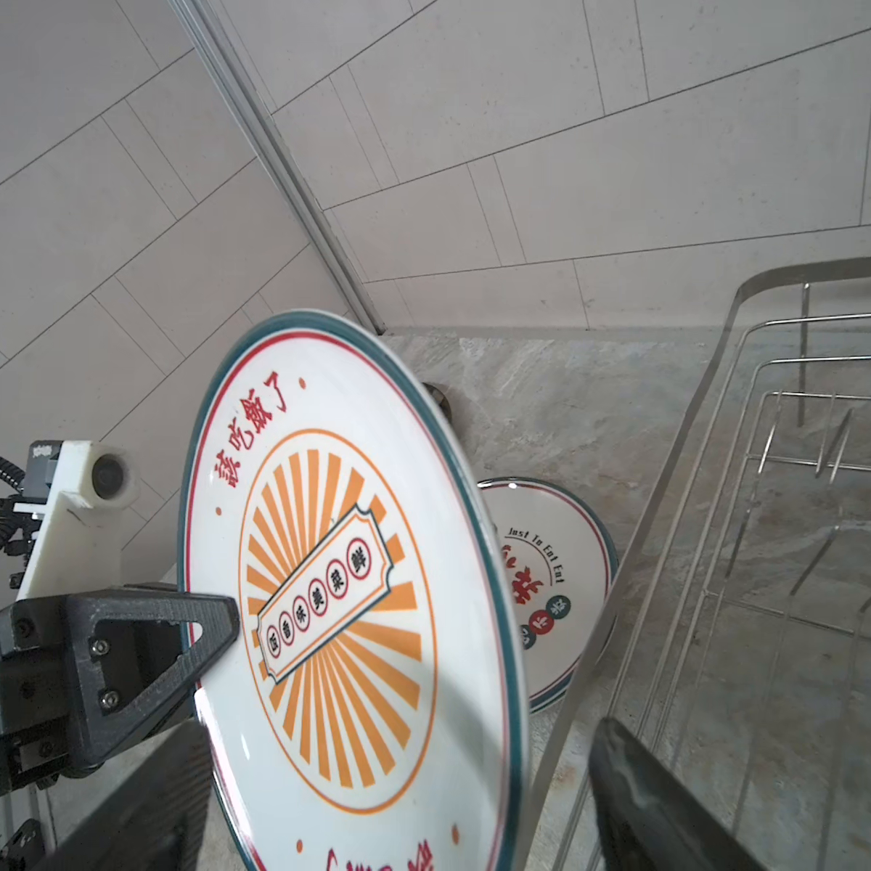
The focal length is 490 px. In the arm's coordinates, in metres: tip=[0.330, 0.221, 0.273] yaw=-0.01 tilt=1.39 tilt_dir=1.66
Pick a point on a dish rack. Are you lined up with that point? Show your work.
Dish rack: pixel (822, 666)
Spot straight below the gripper: (435, 798)
Error right in the image ~ 0.147 m
Error up in the image ~ 0.105 m
Image right, in the arm's axes = (cos(yaw), sin(yaw)) = (cos(-0.01), sin(-0.01)) = (1.000, -0.010)
Image up, in the arm's axes = (-sin(yaw), cos(yaw)) = (0.010, 1.000)
Move = error right * image right + error up * image up = 0.147 * (1.000, -0.010) + 0.105 * (0.010, 1.000) = (0.148, 0.104) m
Goal = tip + move = (0.330, 0.221) + (0.148, 0.104) = (0.478, 0.325) m
Length of the move = sqrt(0.148**2 + 0.104**2) = 0.181 m
Lined up (within 0.02 m)? 0.181 >= 0.02, so no
